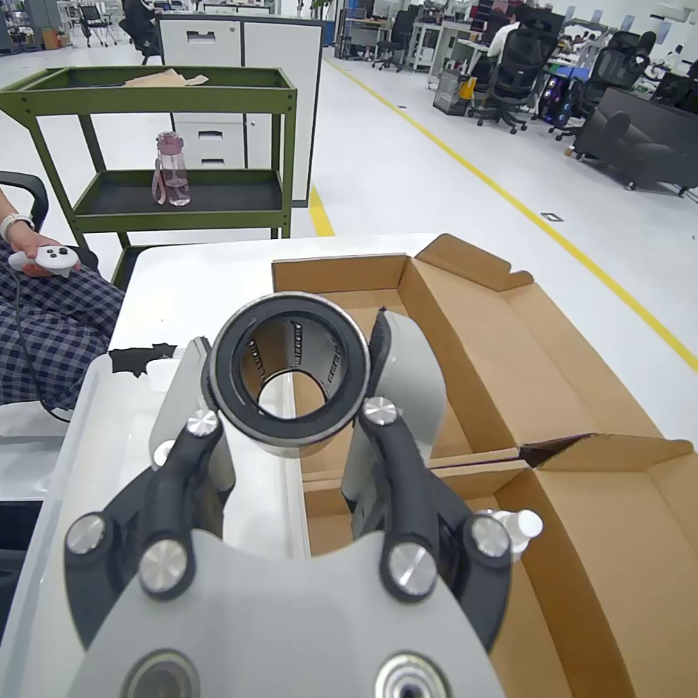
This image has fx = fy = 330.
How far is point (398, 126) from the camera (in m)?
3.204
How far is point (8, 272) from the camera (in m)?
0.608
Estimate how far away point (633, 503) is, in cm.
30.6
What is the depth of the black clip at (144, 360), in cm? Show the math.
Physical size ≈ 6.2 cm
Edge pixels: (112, 365), (171, 357)
Size in pixels = √((171 - 112)² + (365 - 357)²) = 60 px
Distance = focal length · physical size / size in pixels = 330 · 6.2 / 60 = 34.1 cm
